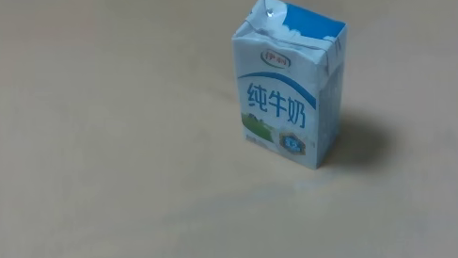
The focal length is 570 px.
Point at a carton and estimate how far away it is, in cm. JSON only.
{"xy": [289, 47], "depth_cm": 34.4}
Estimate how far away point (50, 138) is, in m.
0.444
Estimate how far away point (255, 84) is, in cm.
38.0
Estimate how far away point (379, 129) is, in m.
0.441
